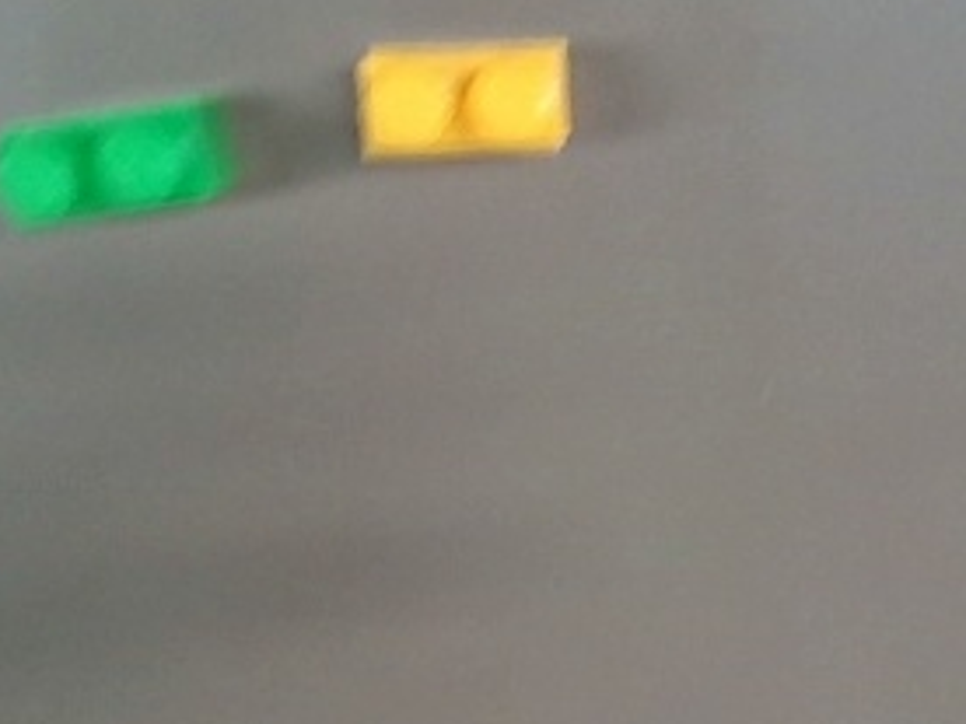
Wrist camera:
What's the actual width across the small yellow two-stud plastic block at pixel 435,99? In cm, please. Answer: I'd estimate 3.4cm.
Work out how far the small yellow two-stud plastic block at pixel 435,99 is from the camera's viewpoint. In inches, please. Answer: Approximately 16.2in.
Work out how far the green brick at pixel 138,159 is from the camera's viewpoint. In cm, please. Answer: That's 40.5cm.
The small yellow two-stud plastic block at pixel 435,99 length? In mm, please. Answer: Around 64mm long.
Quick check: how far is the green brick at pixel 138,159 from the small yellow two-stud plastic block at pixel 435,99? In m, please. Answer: Somewhere around 0.091m.
